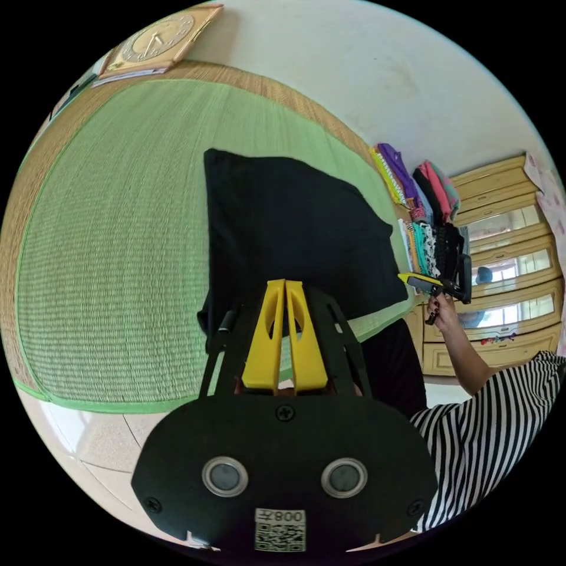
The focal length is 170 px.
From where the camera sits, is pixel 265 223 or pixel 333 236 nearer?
pixel 265 223

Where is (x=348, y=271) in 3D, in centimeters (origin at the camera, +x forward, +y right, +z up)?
(35.1, 14.0, 3.9)

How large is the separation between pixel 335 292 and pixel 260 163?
11.29 inches

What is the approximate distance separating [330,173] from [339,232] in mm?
208

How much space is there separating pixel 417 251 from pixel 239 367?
2.966 feet

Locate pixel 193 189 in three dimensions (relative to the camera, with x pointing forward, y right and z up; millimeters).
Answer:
(196, -134, 146)

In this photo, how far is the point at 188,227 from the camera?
190 millimetres

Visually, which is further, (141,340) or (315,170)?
(315,170)

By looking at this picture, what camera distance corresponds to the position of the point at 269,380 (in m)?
0.062

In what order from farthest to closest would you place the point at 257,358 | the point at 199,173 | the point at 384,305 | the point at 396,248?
the point at 396,248
the point at 384,305
the point at 199,173
the point at 257,358

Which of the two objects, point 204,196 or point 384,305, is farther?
point 384,305

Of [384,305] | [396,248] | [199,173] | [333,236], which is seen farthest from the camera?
[396,248]

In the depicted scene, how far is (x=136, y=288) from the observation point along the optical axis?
0.479 feet

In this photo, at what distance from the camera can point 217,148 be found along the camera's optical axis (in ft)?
0.728

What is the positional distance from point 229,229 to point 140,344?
0.183 meters

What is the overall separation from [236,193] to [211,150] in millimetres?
105

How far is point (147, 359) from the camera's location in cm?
13.9

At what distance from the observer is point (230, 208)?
216mm

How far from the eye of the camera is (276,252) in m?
0.250

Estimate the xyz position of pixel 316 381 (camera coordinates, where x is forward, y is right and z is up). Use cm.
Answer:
(6.2, 1.3, -3.8)

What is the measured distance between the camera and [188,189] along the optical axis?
193mm

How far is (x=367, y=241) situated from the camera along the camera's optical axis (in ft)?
1.388

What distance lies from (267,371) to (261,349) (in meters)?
0.012
